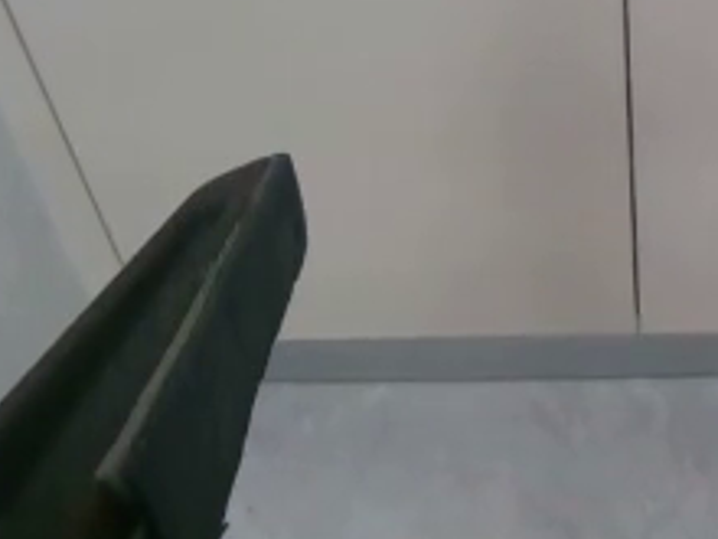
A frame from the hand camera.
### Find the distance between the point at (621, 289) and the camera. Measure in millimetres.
Close to 842 millimetres.

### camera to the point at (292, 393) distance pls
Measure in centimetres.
About 105.5 centimetres.

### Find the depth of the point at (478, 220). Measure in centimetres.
The camera is 81.6 centimetres from the point at (478, 220).

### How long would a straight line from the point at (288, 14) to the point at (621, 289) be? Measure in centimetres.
roughly 33.7 centimetres

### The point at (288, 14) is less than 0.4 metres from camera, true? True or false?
False

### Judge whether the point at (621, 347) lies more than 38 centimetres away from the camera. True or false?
True

